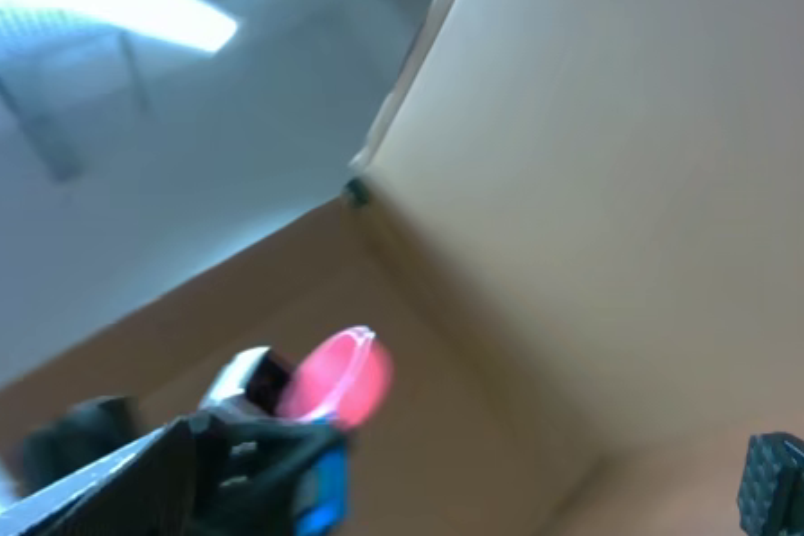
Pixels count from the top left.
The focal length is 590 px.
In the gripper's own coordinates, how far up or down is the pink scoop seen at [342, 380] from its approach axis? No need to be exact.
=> The up/down move of the end effector in its own frame that lines it up with the pink scoop seen at [342, 380] is 162 millimeters down.
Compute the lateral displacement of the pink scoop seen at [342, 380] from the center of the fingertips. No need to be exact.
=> 87 millimeters left to line up with the pink scoop seen at [342, 380].
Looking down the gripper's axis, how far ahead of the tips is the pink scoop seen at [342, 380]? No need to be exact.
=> I'd say 229 millimeters.
